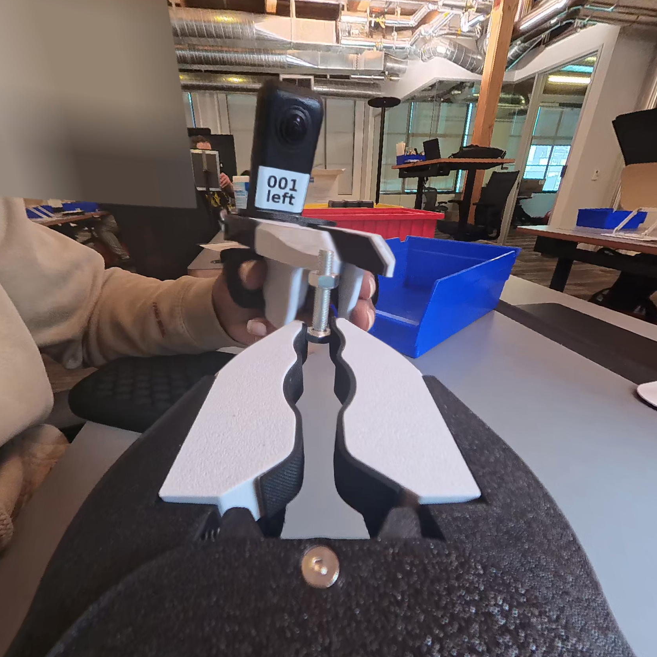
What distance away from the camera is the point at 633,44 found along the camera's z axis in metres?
3.827

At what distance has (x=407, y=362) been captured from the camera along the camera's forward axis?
4.00 inches

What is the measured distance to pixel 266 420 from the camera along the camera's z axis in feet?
0.258

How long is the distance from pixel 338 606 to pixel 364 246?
0.138m

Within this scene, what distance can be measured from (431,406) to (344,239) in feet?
0.372

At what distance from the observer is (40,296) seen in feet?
0.931

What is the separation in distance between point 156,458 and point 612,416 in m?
0.383

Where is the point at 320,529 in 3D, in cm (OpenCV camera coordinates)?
(-0.5, 12.6, 19.2)

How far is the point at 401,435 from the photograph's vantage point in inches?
2.98

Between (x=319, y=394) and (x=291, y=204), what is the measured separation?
0.182 meters

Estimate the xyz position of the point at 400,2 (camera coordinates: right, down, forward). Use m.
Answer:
(0.920, -4.162, 4.329)

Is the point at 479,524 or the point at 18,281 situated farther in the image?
the point at 18,281

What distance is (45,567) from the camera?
168 millimetres

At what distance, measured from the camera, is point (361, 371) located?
9.7cm

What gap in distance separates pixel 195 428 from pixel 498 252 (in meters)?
0.585

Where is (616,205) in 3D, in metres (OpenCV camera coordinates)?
(3.737, -1.580, 4.312)

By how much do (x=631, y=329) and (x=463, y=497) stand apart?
0.605 m

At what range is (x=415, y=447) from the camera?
73 millimetres

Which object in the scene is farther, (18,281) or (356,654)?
(18,281)

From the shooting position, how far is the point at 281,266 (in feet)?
0.553
